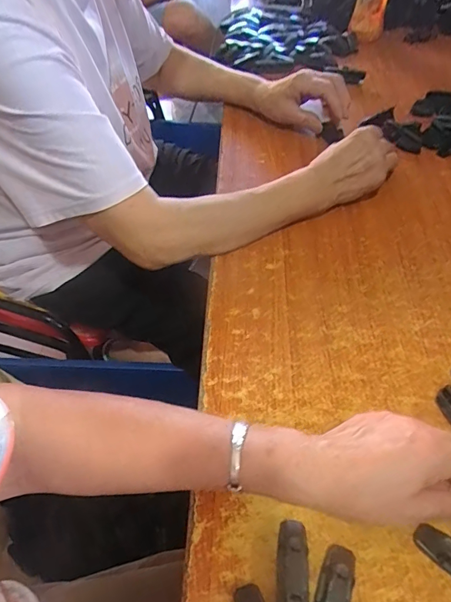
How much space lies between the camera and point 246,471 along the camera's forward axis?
28.6cm

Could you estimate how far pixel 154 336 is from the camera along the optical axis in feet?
2.465

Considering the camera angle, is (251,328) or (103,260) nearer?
(251,328)

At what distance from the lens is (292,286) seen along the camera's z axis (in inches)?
19.60

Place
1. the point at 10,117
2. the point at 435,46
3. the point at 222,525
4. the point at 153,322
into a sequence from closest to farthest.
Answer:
1. the point at 222,525
2. the point at 10,117
3. the point at 153,322
4. the point at 435,46

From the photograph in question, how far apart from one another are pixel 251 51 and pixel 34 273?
0.620 metres

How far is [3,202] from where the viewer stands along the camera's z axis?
568 millimetres

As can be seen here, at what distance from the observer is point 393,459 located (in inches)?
11.31

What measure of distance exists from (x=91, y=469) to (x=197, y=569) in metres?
0.113

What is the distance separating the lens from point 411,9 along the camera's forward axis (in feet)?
3.341

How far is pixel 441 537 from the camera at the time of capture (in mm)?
318

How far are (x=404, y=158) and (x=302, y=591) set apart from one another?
602mm

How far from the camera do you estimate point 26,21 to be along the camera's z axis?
0.409 m

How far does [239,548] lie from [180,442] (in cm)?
10.9

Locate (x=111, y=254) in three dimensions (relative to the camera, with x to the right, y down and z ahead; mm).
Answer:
(-175, -69, 632)

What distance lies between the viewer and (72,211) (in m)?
0.477

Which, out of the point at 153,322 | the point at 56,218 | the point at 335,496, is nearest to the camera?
the point at 335,496

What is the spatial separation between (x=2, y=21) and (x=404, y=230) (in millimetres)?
500

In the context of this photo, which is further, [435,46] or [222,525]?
[435,46]

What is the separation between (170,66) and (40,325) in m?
0.522

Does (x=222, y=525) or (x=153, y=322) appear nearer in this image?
(x=222, y=525)

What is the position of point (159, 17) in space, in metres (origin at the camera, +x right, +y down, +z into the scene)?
(-0.189, -0.783, 1.216)

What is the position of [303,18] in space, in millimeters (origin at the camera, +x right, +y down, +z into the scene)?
(167, -619, 995)
